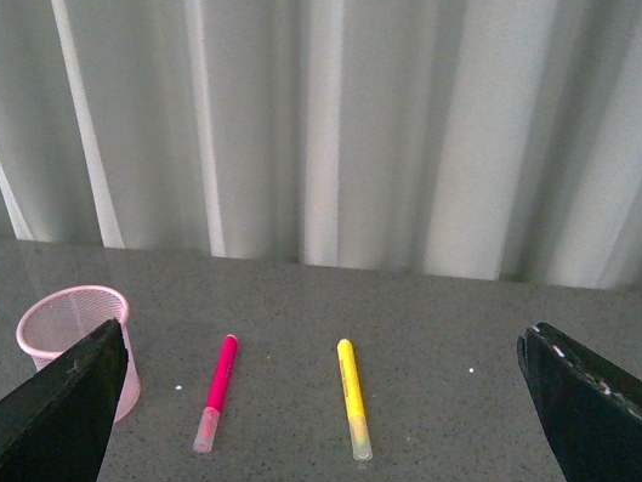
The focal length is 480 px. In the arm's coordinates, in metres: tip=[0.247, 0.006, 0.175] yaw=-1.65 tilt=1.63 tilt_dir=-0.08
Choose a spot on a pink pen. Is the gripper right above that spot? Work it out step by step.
Pink pen: pixel (204, 441)
Spot straight below the gripper: below the image
Offset right in the image ≈ -0.078 m
Offset up in the image ≈ 0.208 m
Image right, in the arm's axes = (cos(yaw), sin(yaw)) = (cos(-1.65), sin(-1.65)) = (-0.079, -0.997)
Image up, in the arm's axes = (-sin(yaw), cos(yaw)) = (0.997, -0.079)
Move = offset right · image right + offset up · image up = -0.078 · (-0.079, -0.997) + 0.208 · (0.997, -0.079) = (0.214, 0.061) m
Goal = tip + move = (0.247, 0.006) + (0.214, 0.061) = (0.461, 0.067) m
Distance to move = √(0.214² + 0.061²) = 0.223 m
Lined up (within 0.02 m)? 0.223 ≥ 0.02, so no
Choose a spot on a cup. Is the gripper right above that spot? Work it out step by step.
Cup: pixel (66, 316)
Spot straight below the gripper: below the image
Offset right in the image ≈ -0.209 m
Offset up in the image ≈ 0.279 m
Image right, in the arm's axes = (cos(yaw), sin(yaw)) = (cos(-1.65), sin(-1.65)) = (-0.079, -0.997)
Image up, in the arm's axes = (-sin(yaw), cos(yaw)) = (0.997, -0.079)
Move = offset right · image right + offset up · image up = -0.209 · (-0.079, -0.997) + 0.279 · (0.997, -0.079) = (0.295, 0.186) m
Goal = tip + move = (0.247, 0.006) + (0.295, 0.186) = (0.542, 0.192) m
Distance to move = √(0.295² + 0.186²) = 0.349 m
Lined up (within 0.02 m)? 0.349 ≥ 0.02, so no
